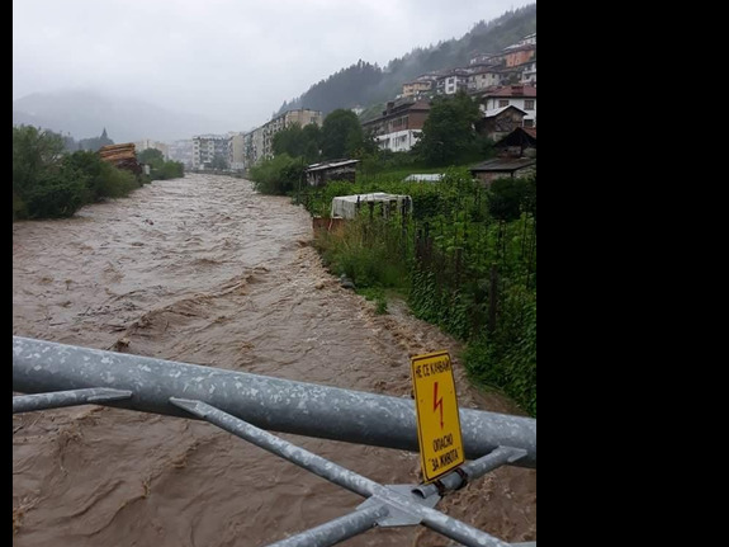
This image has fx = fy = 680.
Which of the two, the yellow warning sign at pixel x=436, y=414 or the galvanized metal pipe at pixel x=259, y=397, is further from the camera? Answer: The galvanized metal pipe.
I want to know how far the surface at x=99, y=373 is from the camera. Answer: 5.6 feet.
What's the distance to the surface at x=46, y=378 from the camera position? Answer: 5.6 feet.
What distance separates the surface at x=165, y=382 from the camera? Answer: 5.6 feet.
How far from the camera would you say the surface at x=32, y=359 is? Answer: 5.7 feet.
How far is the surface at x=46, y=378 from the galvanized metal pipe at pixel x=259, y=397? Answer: 1.8 feet.
